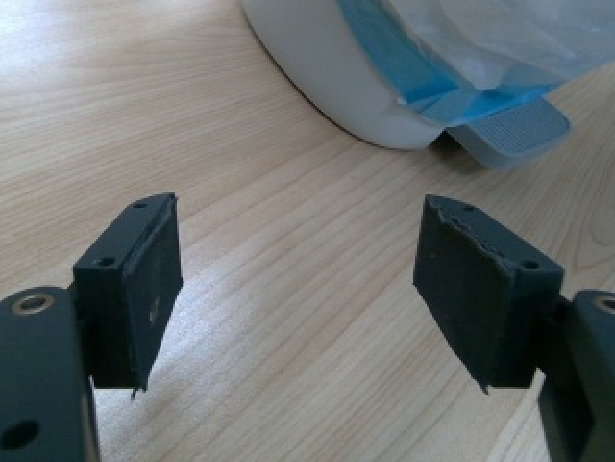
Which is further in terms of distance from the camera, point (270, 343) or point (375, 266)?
point (375, 266)

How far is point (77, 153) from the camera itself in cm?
17.3

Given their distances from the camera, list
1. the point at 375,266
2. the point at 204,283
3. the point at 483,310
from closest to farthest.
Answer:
the point at 483,310 < the point at 204,283 < the point at 375,266

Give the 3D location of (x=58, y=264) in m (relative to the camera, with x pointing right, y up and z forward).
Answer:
(-0.091, -0.012, 0.145)

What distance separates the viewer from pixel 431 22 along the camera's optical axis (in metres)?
0.155

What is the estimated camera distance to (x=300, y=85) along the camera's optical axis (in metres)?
0.229

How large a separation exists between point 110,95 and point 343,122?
0.118 meters

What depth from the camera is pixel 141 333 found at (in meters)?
0.079

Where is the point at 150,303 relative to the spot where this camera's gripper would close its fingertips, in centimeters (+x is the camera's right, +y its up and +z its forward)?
(-3.3, -1.3, -2.7)

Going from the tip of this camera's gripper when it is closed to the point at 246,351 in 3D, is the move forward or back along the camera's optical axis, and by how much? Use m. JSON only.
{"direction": "forward", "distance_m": 0.038}

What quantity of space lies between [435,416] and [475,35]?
0.139m

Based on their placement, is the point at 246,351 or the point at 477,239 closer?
the point at 477,239

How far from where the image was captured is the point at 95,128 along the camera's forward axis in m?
0.182

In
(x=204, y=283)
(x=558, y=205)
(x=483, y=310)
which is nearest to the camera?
(x=483, y=310)

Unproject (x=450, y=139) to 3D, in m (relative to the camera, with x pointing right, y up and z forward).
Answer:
(0.082, 0.053, 0.249)

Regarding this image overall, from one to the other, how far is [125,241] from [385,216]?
144mm

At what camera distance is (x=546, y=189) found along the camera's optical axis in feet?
0.820

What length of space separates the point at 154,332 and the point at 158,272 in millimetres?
13

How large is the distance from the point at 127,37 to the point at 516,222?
23.1 centimetres

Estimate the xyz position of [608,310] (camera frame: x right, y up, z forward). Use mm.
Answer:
(50, -13, 73)

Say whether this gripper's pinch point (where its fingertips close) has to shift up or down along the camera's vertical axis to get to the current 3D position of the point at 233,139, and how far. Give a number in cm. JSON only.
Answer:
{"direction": "up", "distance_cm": 4.7}

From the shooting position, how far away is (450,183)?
9.03 inches

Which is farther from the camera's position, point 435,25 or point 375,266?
point 375,266

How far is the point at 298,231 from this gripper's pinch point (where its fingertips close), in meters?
0.072

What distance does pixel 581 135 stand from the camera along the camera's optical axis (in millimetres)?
292

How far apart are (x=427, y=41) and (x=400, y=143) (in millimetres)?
65

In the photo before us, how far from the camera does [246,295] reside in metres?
0.161
